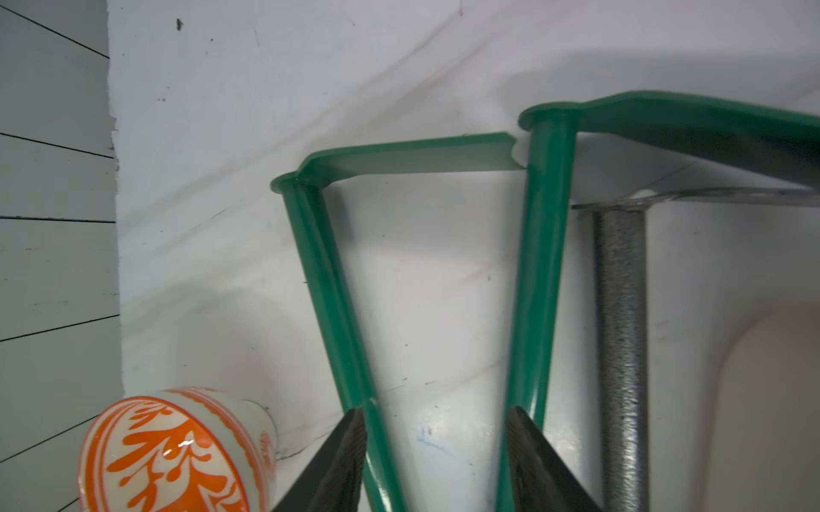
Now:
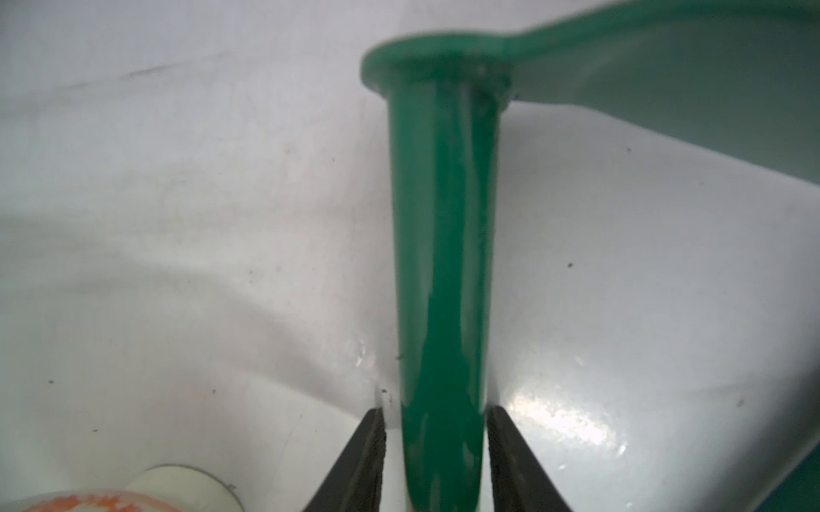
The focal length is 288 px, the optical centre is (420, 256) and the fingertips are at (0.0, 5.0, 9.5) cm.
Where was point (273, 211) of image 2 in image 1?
[266, 251]
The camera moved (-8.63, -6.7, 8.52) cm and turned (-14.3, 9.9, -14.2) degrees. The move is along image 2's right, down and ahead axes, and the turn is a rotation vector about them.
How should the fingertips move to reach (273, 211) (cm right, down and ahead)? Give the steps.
In image 1: (266, 251)
Lens distortion: small
Without the rotation = (266, 251) rotated by (14.3, -9.9, 14.2) degrees = (200, 120)
Disparity in y = 120 - 211 = -91 px
Pixels from centre = 120 - 256 = -136 px
Depth = (focal length × move down - pixels from centre × move ahead) / disparity = (288 × (-6.7) - (-136) × 8.52) / (-91) = (-1929.6 - (-1158.72)) / (-91) = -770.88 / (-91) = 8.5 cm
Right of the camera = (x - centre x) × depth / focal length = (273 - 420) × 8.5 / 288 = -4.3 cm
Down from the camera = (y - centre y) × depth / focal length = (211 - 256) × 8.5 / 288 = -1.3 cm
From the fingertips = (right, down, depth) - fingertips = (-4.3, -1.3, 8.5) - (0.0, 5.0, 9.5) = (-4.3, -6.3, -1.0) cm
Between the fingers? no
